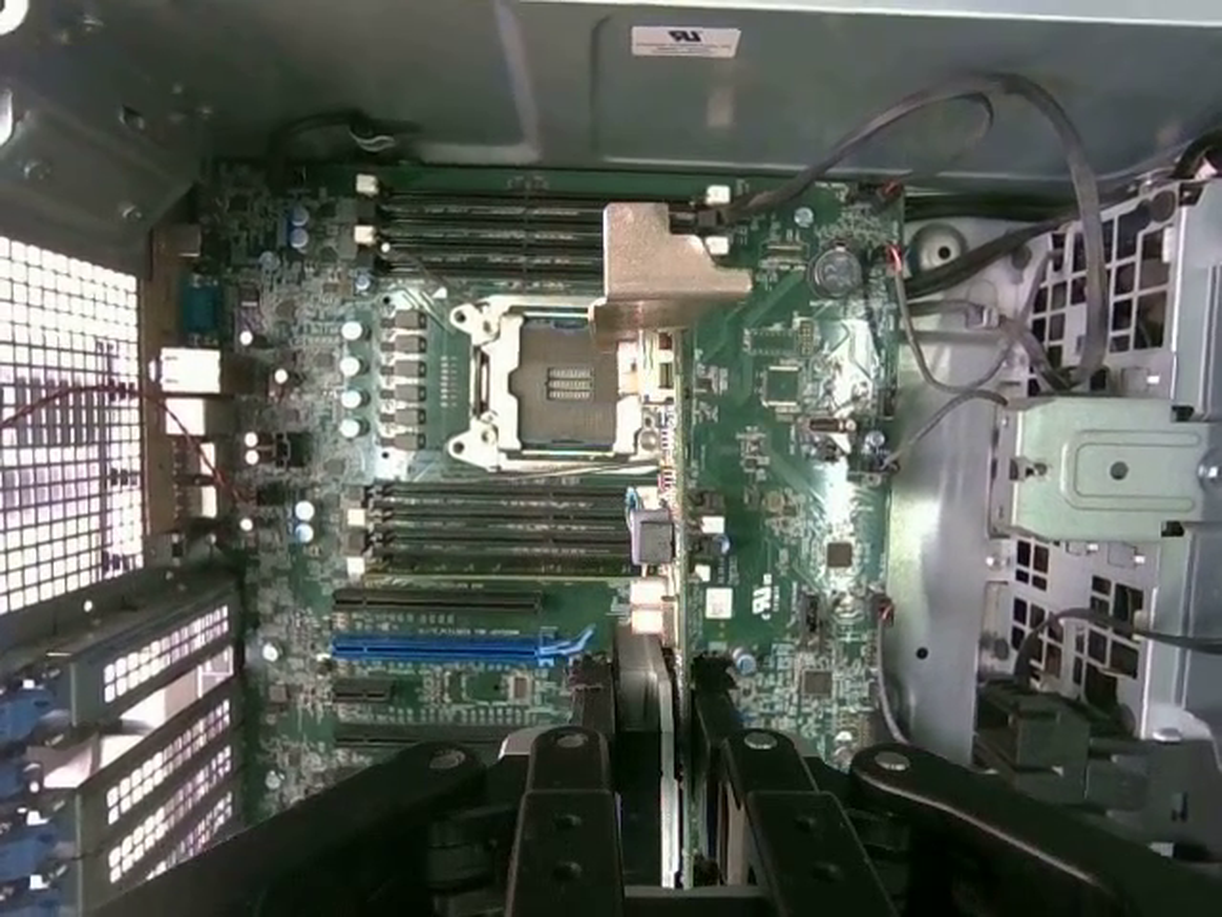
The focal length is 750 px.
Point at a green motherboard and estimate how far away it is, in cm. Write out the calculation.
Location: (440, 554)
Edge pixels: (237, 491), (886, 491)
Apparent span = 886 - 237 = 649 px
Physical span ≈ 28.1 cm
Distance = focal length * physical span / apparent span = 750 * 28.1 / 649 = 32.5 cm
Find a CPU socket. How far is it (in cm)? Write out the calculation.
Location: (554, 400)
Edge pixels: (552, 469), (554, 297)
Apparent span = sqrt((554 - 552)^2 + (469 - 297)^2) = 172 px
Physical span ≈ 7.3 cm
Distance = focal length * physical span / apparent span = 750 * 7.3 / 172 = 31.8 cm
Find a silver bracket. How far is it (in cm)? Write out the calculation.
Location: (1100, 469)
Edge pixels: (1000, 466), (1208, 471)
Apparent span = sqrt((1208 - 1000)^2 + (471 - 466)^2) = 208 px
Physical span ≈ 7.2 cm
Distance = focal length * physical span / apparent span = 750 * 7.2 / 208 = 26.0 cm
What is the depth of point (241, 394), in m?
0.313
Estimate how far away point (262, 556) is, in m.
0.328
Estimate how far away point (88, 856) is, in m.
0.230
